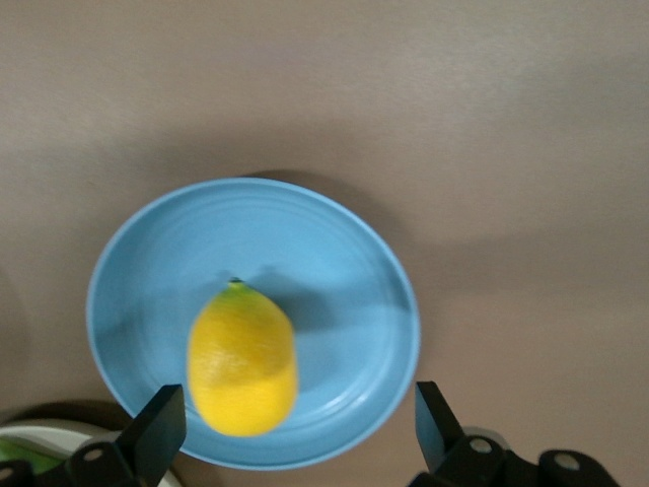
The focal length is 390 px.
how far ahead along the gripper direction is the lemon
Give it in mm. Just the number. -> 36
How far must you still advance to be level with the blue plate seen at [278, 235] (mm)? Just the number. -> 79
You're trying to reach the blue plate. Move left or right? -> left
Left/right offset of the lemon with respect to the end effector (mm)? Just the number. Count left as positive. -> 32
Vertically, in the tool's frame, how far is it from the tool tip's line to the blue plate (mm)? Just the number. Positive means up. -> 57
